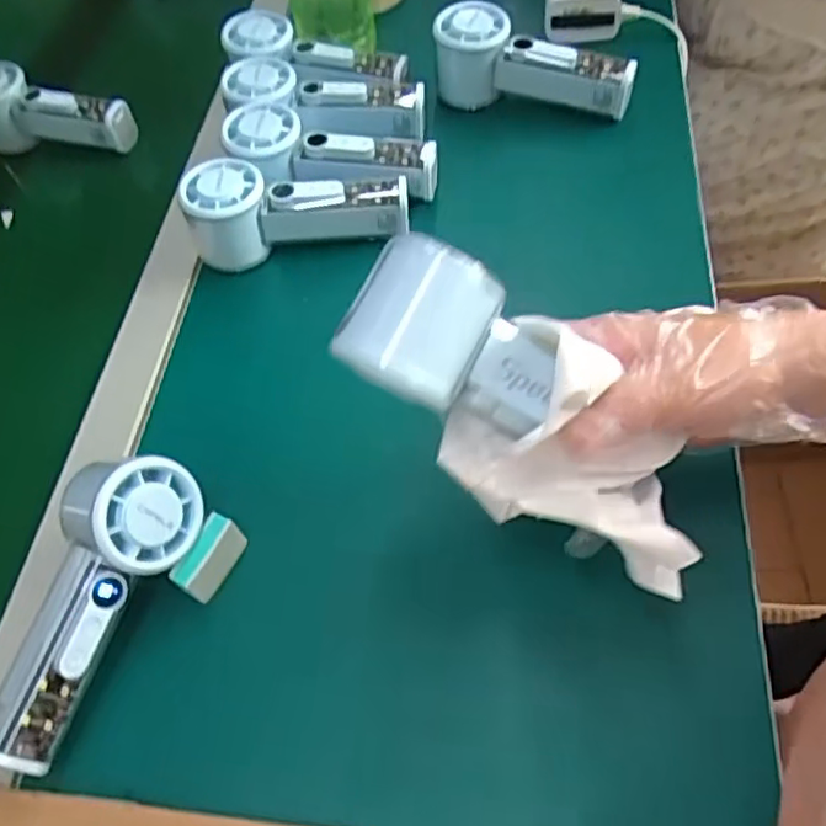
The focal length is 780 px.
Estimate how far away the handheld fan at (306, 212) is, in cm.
54.7
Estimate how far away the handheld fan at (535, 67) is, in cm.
59.9
